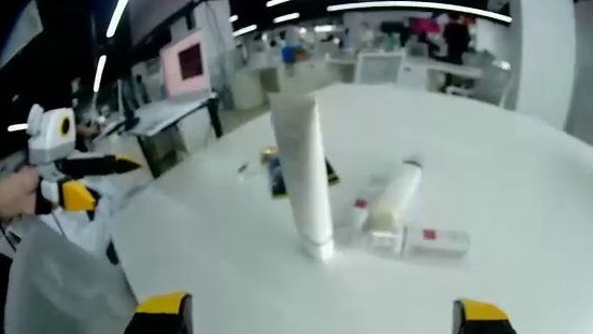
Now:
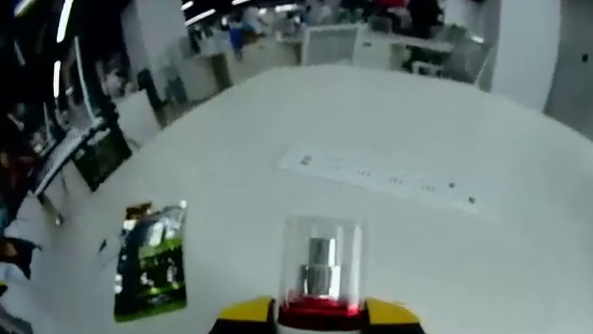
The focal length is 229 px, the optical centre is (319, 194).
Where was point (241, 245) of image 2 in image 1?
[367, 161]
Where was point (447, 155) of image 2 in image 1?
[468, 136]
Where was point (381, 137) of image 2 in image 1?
[430, 126]
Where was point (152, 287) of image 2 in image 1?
hidden
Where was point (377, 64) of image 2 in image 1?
[416, 86]
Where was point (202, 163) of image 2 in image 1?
hidden
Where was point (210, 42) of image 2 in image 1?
[262, 57]
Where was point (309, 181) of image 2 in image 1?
[395, 140]
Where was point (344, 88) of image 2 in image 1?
[401, 100]
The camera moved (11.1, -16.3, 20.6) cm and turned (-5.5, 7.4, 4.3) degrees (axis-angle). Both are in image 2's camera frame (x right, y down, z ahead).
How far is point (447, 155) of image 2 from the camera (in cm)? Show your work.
Match in image 1: (468, 136)
Lens distortion: too large to triangulate
Depth by eye ~ 30.9 cm
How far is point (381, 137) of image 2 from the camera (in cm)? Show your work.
Match in image 1: (430, 126)
Lens distortion: too large to triangulate
Depth by eye ~ 35.4 cm
